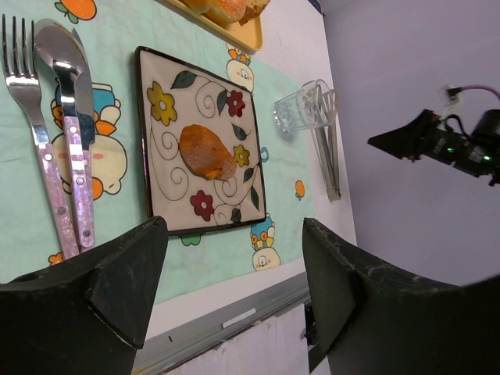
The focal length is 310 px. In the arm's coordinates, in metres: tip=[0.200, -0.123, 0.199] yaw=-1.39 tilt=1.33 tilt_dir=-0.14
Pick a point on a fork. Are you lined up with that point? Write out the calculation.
Fork: pixel (23, 83)
Where the gripper would land if it went straight down: (67, 247)
Offset right in the image ≈ -0.056 m
Offset up in the image ≈ 0.129 m
Image right, in the arm's axes = (cos(yaw), sin(yaw)) = (cos(-1.39), sin(-1.39)) = (0.180, -0.984)
Image up, in the arm's axes = (-sin(yaw), cos(yaw)) = (0.984, 0.180)
Move = offset right · image right + offset up · image up = -0.056 · (0.180, -0.984) + 0.129 · (0.984, 0.180) = (0.117, 0.078) m
Target = tip + move = (0.200, -0.123) + (0.117, 0.078) = (0.317, -0.045) m
Length of the move = √(0.117² + 0.078²) = 0.141 m
Lined up (within 0.02 m)? 0.141 ≥ 0.02, so no
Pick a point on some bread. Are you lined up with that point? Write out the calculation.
Bread: pixel (204, 152)
Where the gripper would land if it went straight down: (67, 247)
Offset right in the image ≈ 0.127 m
Offset up in the image ≈ 0.123 m
Image right, in the arm's axes = (cos(yaw), sin(yaw)) = (cos(-1.39), sin(-1.39)) = (0.180, -0.984)
Image up, in the arm's axes = (-sin(yaw), cos(yaw)) = (0.984, 0.180)
Move = offset right · image right + offset up · image up = 0.127 · (0.180, -0.984) + 0.123 · (0.984, 0.180) = (0.144, -0.103) m
Target = tip + move = (0.200, -0.123) + (0.144, -0.103) = (0.344, -0.226) m
Length of the move = √(0.144² + (-0.103)²) = 0.177 m
Lined up (within 0.02 m)? 0.177 ≥ 0.02, so no
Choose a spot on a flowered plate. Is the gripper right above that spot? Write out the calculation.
Flowered plate: pixel (181, 95)
Where the gripper would land if it went straight down: (67, 247)
Offset right in the image ≈ 0.100 m
Offset up in the image ≈ 0.196 m
Image right, in the arm's axes = (cos(yaw), sin(yaw)) = (cos(-1.39), sin(-1.39)) = (0.180, -0.984)
Image up, in the arm's axes = (-sin(yaw), cos(yaw)) = (0.984, 0.180)
Move = offset right · image right + offset up · image up = 0.100 · (0.180, -0.984) + 0.196 · (0.984, 0.180) = (0.211, -0.063) m
Target = tip + move = (0.200, -0.123) + (0.211, -0.063) = (0.411, -0.186) m
Length of the move = √(0.211² + (-0.063)²) = 0.220 m
Lined up (within 0.02 m)? 0.220 ≥ 0.02, so no
